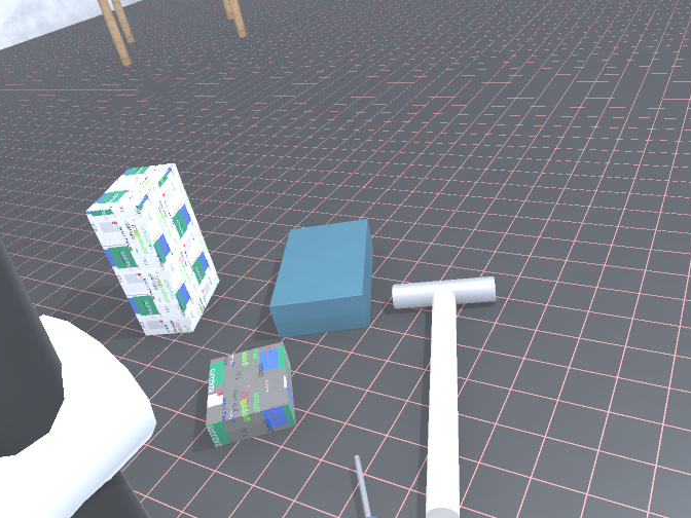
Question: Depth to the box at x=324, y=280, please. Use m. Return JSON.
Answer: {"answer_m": 0.674}

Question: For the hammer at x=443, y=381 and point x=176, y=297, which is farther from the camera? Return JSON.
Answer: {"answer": "point x=176, y=297"}

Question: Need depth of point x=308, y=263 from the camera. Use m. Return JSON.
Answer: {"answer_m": 0.709}

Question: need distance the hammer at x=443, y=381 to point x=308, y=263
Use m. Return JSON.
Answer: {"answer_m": 0.237}

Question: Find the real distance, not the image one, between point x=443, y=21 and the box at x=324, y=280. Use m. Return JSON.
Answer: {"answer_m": 1.316}

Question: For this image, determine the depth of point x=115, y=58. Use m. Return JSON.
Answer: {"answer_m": 2.141}

